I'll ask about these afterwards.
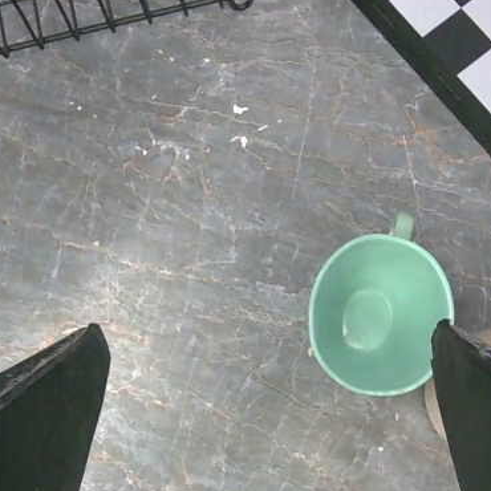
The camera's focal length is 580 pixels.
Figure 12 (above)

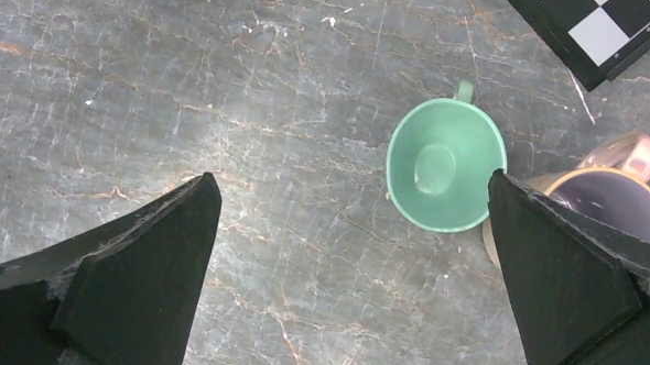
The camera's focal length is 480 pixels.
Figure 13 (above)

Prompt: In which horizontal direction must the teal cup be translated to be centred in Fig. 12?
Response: Left

